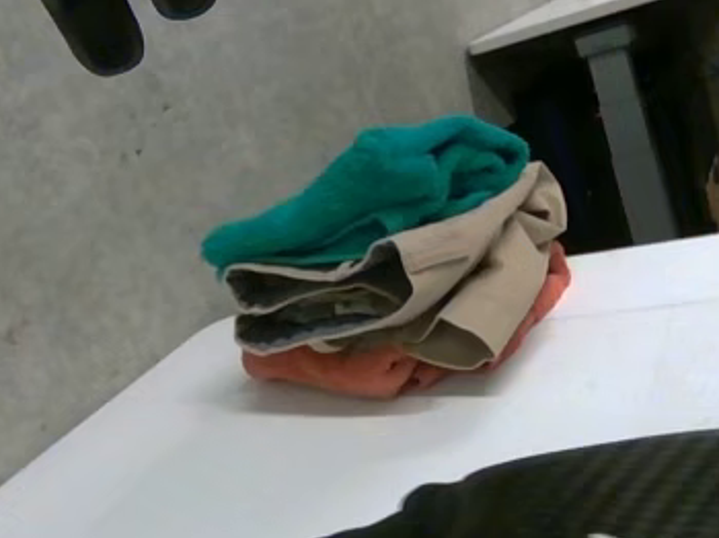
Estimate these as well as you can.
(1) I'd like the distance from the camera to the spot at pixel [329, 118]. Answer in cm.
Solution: 122.7 centimetres
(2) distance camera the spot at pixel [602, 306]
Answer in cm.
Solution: 59.8 centimetres
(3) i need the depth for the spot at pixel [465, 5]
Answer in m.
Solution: 1.744 metres
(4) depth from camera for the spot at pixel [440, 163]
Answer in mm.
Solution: 520 millimetres
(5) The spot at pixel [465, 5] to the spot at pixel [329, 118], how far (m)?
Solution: 0.684 metres
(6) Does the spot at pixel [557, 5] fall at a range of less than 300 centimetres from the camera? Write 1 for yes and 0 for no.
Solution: 1
